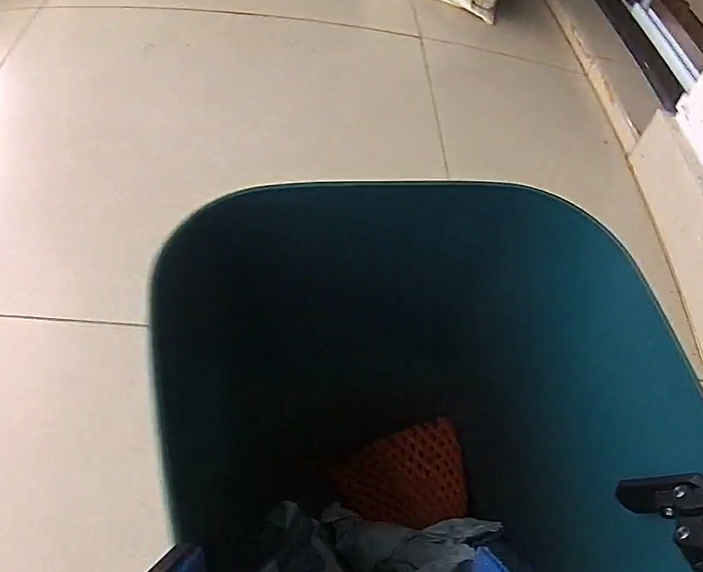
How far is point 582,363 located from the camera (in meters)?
0.333

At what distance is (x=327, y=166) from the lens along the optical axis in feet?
2.416

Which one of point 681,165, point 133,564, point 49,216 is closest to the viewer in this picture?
point 133,564

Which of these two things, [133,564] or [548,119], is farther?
[548,119]

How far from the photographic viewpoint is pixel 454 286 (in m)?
0.350

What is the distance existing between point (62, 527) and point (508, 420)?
0.322m

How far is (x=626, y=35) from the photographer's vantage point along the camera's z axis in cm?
103.6

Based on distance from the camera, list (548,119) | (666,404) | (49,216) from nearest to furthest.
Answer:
1. (666,404)
2. (49,216)
3. (548,119)

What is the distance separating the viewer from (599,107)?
0.954 m

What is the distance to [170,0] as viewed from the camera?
36.31 inches

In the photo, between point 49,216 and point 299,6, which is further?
point 299,6

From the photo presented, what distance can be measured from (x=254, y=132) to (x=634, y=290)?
54.7 cm

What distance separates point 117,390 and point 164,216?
0.202 metres

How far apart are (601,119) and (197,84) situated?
0.582 meters

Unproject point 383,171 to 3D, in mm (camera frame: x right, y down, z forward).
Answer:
(37, -132, 751)

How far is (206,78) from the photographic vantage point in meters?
0.804

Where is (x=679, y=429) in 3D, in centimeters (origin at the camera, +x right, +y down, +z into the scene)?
(15.1, 6.1, 27.2)

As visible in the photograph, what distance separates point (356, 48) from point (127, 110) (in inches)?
13.64

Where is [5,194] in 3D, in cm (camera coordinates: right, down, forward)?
(-35.6, -10.6, 61.9)

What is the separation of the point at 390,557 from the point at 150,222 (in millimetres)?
394

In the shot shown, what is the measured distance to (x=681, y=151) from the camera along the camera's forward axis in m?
0.733

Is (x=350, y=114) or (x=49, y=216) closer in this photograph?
(x=49, y=216)

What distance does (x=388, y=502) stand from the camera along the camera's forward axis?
44.6 cm
